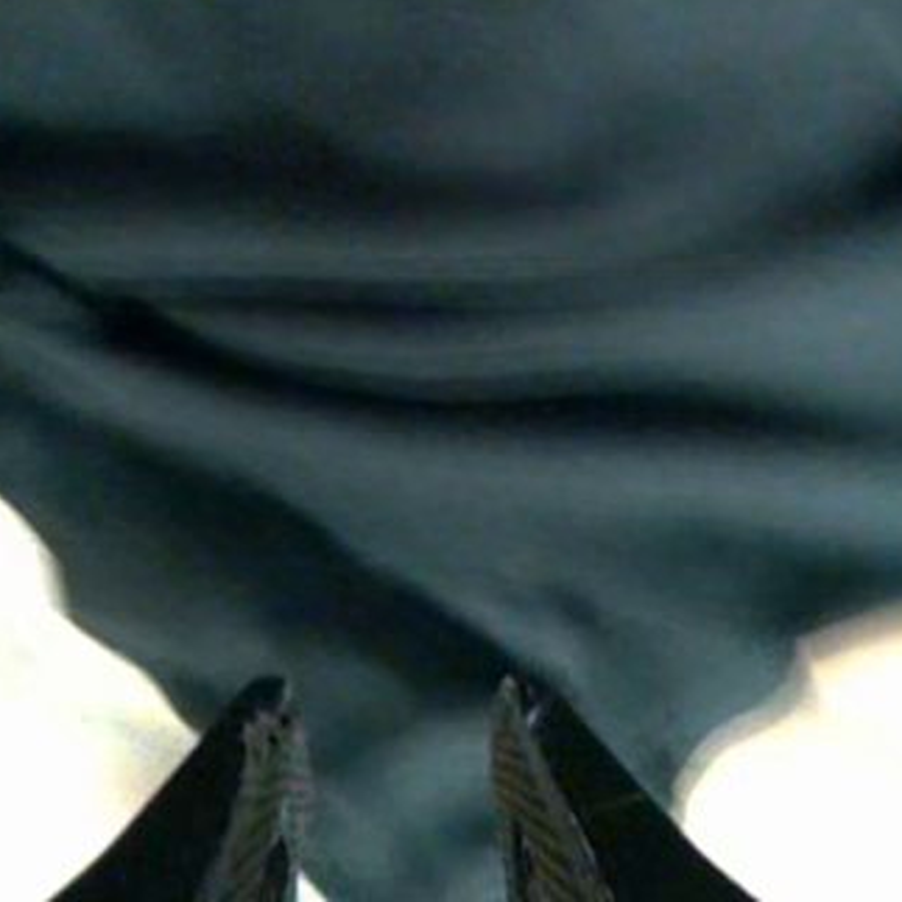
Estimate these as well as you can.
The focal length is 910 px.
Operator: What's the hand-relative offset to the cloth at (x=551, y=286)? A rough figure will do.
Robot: right 33 millimetres; up 8 millimetres; forward 115 millimetres
